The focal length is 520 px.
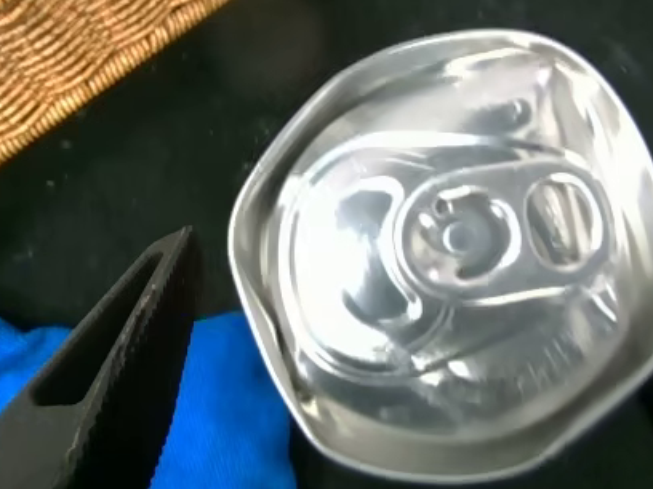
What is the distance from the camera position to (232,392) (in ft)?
0.519

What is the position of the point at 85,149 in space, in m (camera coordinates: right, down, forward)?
(-0.101, -0.040, 0.223)

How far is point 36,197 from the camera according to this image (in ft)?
0.720

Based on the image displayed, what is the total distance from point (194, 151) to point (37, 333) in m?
0.092

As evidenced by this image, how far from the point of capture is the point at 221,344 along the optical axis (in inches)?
6.47

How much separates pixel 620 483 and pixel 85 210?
0.767ft

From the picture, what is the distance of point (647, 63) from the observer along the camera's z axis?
8.60 inches

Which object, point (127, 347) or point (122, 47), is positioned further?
point (122, 47)

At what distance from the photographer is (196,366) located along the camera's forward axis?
0.159 metres

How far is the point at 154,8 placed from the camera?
21.2cm

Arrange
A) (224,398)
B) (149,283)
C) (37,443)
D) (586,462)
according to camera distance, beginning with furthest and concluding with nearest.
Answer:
1. (586,462)
2. (224,398)
3. (149,283)
4. (37,443)

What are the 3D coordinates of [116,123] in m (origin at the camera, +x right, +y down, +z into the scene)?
(-0.089, -0.051, 0.224)

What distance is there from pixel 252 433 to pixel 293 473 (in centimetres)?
4.4

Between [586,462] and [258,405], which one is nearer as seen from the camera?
[258,405]

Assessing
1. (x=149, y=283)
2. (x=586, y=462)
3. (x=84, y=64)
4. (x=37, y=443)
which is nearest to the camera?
(x=37, y=443)

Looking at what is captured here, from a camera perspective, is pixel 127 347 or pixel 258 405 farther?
pixel 258 405

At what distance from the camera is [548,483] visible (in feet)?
0.607

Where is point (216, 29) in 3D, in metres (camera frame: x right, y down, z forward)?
(-0.048, -0.095, 0.231)

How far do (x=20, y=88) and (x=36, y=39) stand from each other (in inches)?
0.90

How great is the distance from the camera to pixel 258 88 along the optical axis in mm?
225

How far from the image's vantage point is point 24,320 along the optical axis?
20.9 cm

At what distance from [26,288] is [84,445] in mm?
167

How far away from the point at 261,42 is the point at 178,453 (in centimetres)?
16.9
